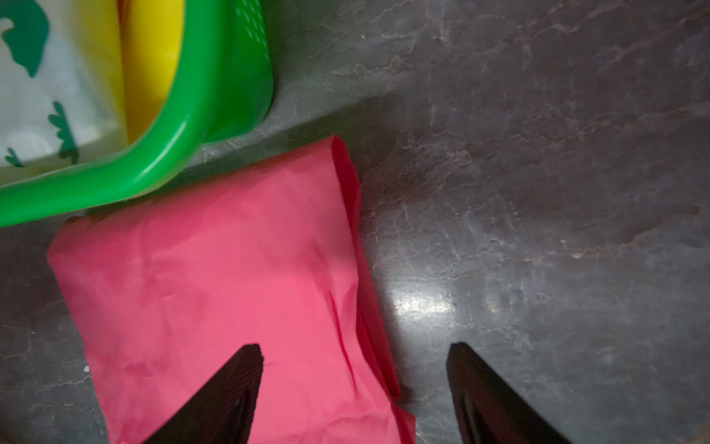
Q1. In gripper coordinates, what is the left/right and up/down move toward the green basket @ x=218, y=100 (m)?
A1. Left by 0.048 metres, then up by 0.083 metres

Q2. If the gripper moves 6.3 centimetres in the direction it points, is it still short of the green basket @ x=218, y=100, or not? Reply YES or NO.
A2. NO

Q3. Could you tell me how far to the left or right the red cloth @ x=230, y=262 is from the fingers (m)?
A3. Left by 0.075 metres

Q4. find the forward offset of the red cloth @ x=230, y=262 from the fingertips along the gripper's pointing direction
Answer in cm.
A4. 6.3 centimetres

